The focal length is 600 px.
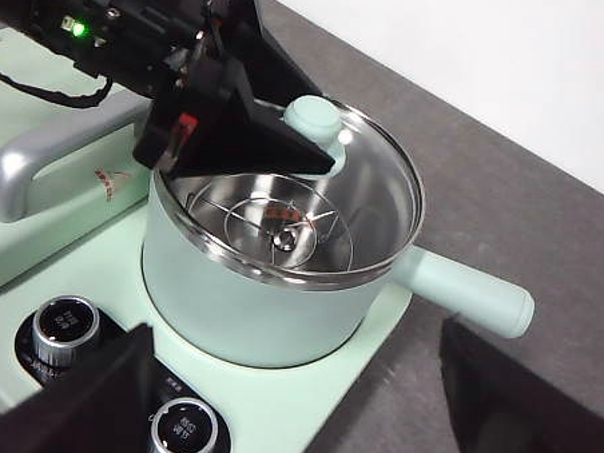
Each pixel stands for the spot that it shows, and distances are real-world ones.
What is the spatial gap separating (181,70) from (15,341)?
0.561 ft

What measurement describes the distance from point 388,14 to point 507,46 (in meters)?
0.14

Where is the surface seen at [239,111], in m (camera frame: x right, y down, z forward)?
(-0.029, -0.053, 0.277)

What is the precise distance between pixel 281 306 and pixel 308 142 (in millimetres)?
85

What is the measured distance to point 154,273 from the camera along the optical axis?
0.35 m

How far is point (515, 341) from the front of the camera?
1.619 ft

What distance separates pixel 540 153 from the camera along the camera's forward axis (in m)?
0.69

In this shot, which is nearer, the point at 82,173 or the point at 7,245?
the point at 7,245

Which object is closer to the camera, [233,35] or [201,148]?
[201,148]

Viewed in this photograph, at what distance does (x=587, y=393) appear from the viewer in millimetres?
478

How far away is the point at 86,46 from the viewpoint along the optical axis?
0.871ft

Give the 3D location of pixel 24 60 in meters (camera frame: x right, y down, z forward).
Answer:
(-0.199, -0.119, 0.427)

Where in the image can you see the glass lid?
(373, 179)

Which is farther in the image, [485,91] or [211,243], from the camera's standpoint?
[485,91]

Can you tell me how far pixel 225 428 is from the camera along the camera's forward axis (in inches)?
12.64

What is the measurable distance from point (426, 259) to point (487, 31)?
15.96 inches

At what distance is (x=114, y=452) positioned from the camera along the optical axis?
0.10 m

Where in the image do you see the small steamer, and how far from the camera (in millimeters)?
(259,293), 302 millimeters

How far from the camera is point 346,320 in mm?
344
